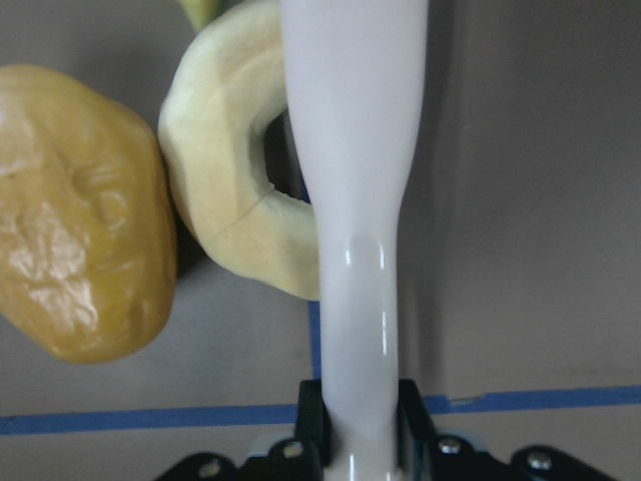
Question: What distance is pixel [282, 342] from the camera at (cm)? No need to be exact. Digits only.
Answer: 20

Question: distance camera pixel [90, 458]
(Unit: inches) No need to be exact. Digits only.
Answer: 8

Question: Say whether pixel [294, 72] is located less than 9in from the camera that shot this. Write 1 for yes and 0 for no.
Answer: 1

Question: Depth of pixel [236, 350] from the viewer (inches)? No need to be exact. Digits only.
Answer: 8

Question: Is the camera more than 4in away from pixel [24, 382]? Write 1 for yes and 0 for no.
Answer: 1

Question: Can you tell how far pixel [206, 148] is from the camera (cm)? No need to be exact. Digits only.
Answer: 15

